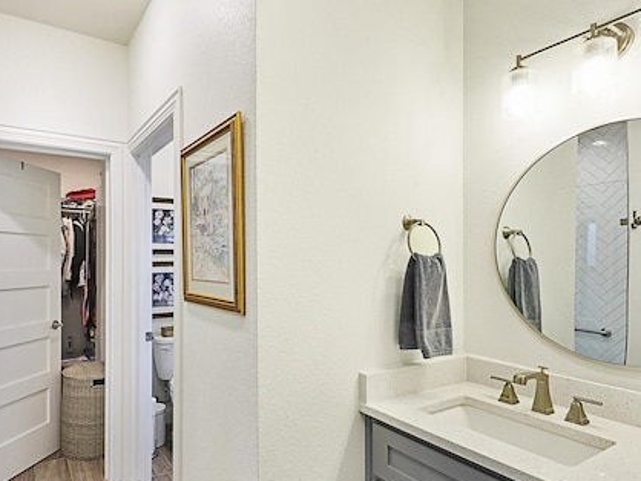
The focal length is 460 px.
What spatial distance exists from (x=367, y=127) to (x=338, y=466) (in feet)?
3.67

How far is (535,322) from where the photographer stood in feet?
5.50

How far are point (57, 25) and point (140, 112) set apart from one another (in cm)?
72

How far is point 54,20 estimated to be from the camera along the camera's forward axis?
246 centimetres

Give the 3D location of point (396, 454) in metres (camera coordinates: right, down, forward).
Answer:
(0.23, 0.66, 1.42)

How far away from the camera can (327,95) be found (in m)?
1.49

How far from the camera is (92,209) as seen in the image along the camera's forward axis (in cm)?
441

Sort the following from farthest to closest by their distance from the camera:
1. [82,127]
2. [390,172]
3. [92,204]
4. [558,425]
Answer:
[92,204] > [82,127] > [390,172] > [558,425]

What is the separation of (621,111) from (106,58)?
2.62 m

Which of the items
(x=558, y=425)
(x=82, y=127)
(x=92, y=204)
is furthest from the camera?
(x=92, y=204)

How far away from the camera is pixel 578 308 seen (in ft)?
5.22

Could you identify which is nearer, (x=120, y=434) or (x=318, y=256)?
(x=318, y=256)

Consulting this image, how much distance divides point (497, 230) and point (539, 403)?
62 cm

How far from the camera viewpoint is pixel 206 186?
5.37ft

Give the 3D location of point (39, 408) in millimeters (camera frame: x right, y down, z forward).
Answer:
(-1926, 1148, 2910)

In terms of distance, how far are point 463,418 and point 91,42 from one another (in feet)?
9.20

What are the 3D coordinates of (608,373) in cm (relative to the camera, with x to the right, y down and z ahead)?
(87, 41, 150)

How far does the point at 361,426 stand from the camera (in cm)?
153

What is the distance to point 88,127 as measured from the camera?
2627 mm

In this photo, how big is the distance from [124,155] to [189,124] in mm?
1138

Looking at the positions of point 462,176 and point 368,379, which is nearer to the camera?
point 368,379

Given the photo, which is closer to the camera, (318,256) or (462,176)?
(318,256)

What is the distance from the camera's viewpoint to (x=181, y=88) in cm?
188
